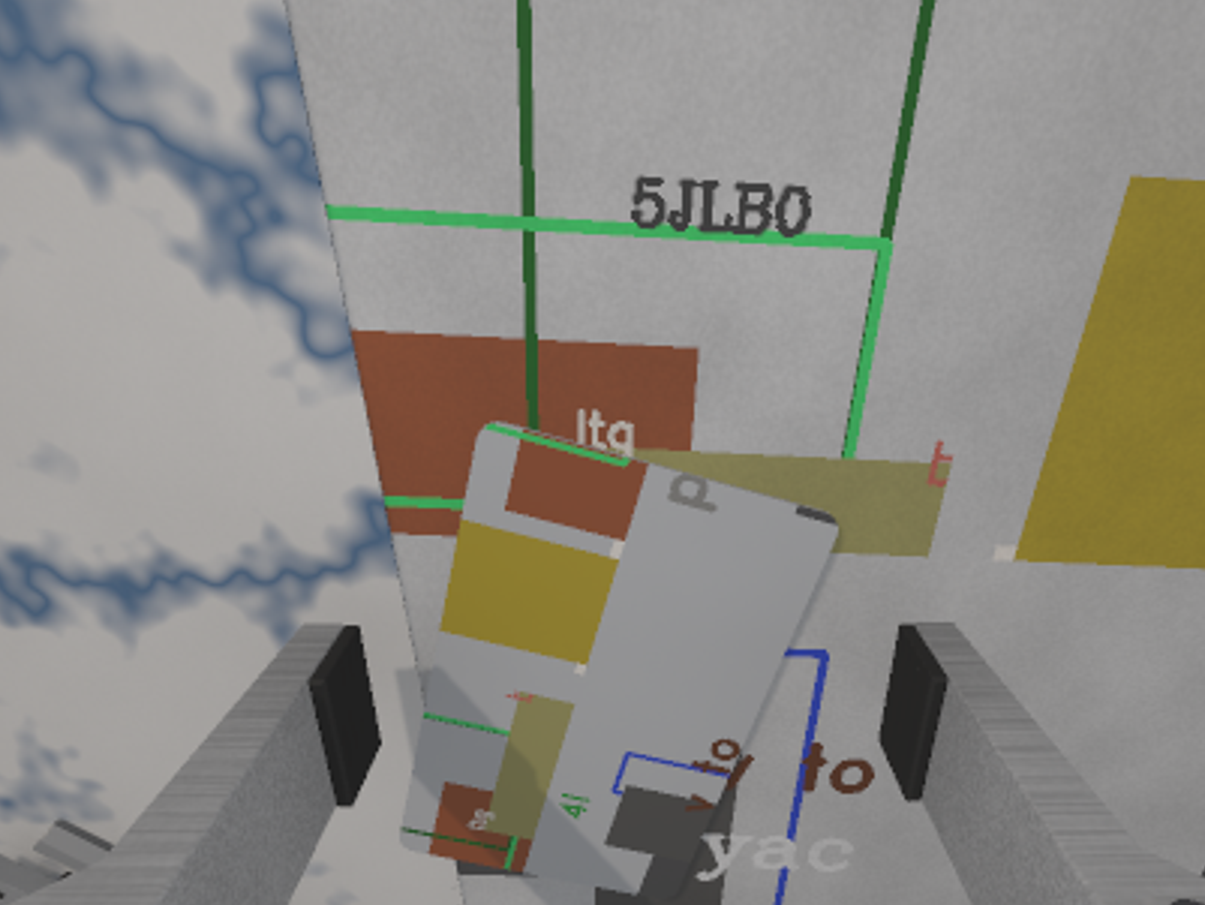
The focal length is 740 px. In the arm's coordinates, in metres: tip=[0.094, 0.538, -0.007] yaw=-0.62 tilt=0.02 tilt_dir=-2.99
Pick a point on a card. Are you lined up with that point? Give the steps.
Card: at (599, 659)
Spot straight below the gripper: (633, 657)
Offset right in the image ≈ -0.006 m
Offset up in the image ≈ 0.000 m
Image right, in the arm's axes = (cos(yaw), sin(yaw)) = (cos(-0.62), sin(-0.62)) = (0.814, -0.581)
Image up, in the arm's axes = (-sin(yaw), cos(yaw)) = (0.581, 0.814)
Move = offset right × image right + offset up × image up = -0.006 × (0.814, -0.581) + 0.000 × (0.581, 0.814) = (-0.005, 0.003) m
Target = tip + move = (0.094, 0.538) + (-0.005, 0.003) = (0.089, 0.541) m
Distance to move = √((-0.005)² + 0.003²) = 0.006 m
Lined up (within 0.02 m)? 0.006 < 0.02, so yes
